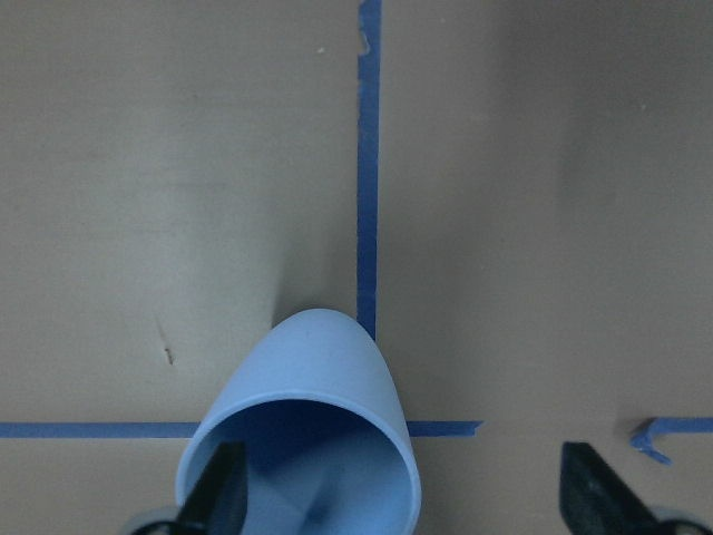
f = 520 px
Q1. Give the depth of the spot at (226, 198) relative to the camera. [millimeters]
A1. About 248 millimeters.

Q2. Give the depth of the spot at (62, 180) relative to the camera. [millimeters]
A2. About 245 millimeters.

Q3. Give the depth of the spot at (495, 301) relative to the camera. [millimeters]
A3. About 264 millimeters.

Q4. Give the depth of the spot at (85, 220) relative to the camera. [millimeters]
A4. About 250 millimeters.

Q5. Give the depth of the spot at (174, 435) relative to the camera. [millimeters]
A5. About 285 millimeters.

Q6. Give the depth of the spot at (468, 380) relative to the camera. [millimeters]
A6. About 277 millimeters.

